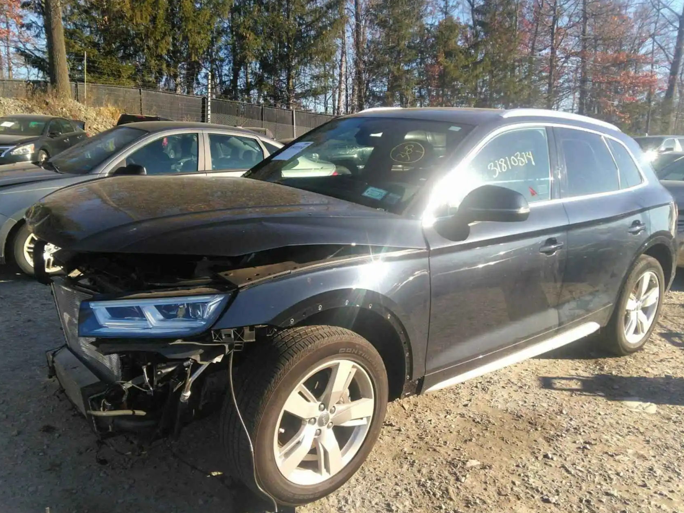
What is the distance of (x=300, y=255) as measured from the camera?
258 cm

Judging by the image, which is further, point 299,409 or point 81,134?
point 81,134

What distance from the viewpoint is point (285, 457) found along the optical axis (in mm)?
2515

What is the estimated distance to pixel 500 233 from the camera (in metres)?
3.26

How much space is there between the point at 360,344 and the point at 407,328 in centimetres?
33

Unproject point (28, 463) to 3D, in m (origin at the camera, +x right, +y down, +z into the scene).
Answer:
(-1.57, 1.04, 2.83)

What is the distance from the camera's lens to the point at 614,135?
4476mm

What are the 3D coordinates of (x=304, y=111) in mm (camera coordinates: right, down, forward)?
(-1883, -7204, 28840)

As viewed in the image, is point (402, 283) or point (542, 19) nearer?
point (402, 283)

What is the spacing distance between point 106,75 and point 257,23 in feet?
30.8

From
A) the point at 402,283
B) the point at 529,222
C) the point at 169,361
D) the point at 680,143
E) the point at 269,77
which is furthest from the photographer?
the point at 269,77

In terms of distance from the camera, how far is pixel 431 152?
130 inches

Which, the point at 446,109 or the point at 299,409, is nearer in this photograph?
the point at 299,409

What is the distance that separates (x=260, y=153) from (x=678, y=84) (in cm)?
5087

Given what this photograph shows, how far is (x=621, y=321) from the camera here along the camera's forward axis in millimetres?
4420

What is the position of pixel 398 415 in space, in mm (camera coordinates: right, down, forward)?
(351, 989, 3580)

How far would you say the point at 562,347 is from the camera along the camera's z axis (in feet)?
16.1

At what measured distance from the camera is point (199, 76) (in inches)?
1221

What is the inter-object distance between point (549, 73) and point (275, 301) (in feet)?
120

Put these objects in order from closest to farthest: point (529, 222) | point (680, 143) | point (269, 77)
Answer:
1. point (529, 222)
2. point (680, 143)
3. point (269, 77)

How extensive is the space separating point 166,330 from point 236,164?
497 centimetres

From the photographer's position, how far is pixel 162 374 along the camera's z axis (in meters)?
2.30

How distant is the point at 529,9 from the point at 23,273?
3839 centimetres
